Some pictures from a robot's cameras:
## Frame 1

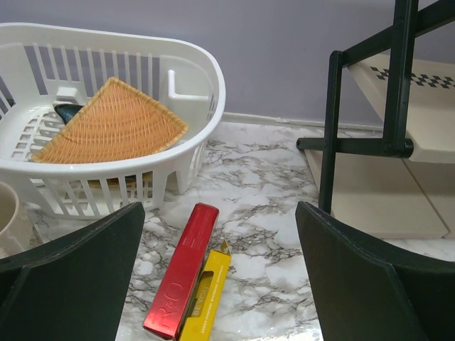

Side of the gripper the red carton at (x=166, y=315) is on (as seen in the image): left
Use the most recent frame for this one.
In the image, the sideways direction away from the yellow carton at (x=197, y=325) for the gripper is right.
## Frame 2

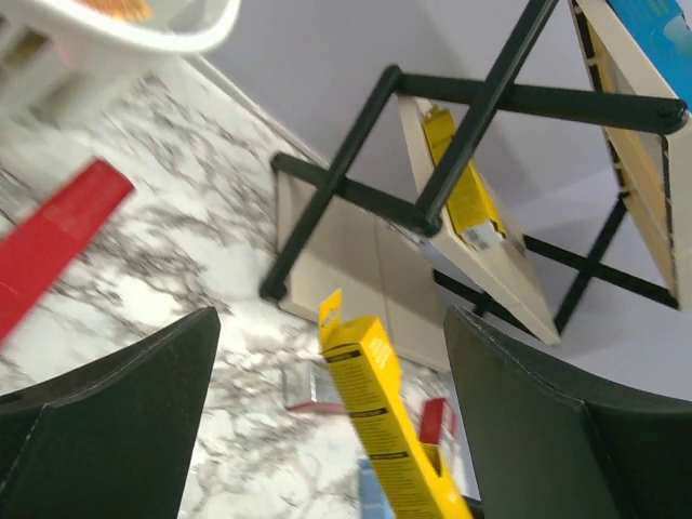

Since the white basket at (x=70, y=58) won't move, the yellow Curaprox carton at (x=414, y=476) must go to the left in the image to meet it.
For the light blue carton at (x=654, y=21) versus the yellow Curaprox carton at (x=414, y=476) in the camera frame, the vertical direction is up.
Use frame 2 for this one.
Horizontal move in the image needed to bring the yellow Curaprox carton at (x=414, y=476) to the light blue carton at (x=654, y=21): right.
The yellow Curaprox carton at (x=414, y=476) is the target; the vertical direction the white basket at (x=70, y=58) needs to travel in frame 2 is down.
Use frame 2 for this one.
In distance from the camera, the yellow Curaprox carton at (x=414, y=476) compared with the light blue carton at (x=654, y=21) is closer.
